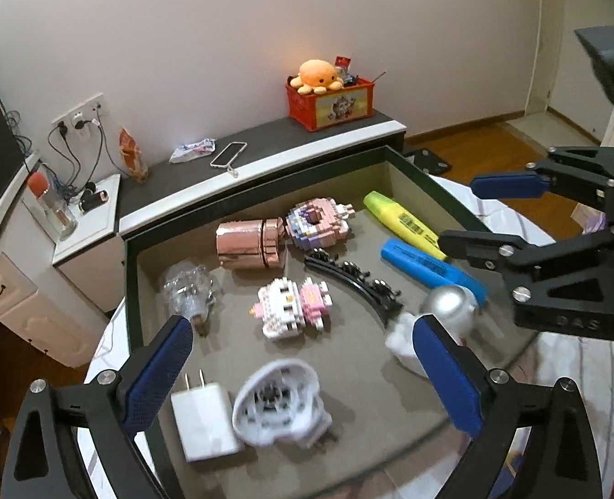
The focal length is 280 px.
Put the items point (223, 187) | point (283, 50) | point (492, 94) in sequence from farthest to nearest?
point (492, 94), point (283, 50), point (223, 187)

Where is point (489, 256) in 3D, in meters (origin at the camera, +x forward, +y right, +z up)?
(0.119, 0.091, -0.004)

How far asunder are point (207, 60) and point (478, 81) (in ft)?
6.228

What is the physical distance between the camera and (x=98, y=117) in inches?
29.97

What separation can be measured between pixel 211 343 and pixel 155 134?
3.473ft

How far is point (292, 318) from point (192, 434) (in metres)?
0.109

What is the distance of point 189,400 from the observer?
0.523ft

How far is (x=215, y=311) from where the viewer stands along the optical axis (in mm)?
230

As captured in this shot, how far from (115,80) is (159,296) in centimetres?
98.8

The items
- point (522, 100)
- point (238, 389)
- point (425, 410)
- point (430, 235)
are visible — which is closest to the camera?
point (425, 410)

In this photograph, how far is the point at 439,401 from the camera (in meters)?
0.166

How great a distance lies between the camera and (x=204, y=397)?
0.161 meters

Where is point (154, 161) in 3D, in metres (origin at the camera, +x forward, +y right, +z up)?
(1.023, -0.646, 0.369)

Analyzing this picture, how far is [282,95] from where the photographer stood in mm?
1104

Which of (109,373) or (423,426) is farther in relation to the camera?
(423,426)

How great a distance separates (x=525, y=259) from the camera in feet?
0.318

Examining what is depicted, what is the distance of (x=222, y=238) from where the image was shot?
8.84 inches

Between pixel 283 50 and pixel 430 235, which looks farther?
pixel 283 50

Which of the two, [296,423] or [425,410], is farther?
[425,410]

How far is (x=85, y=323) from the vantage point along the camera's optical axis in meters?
0.773

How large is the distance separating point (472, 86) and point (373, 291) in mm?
2158

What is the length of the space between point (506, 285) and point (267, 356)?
169mm

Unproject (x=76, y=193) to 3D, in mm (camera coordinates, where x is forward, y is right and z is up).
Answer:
(868, -967, 226)
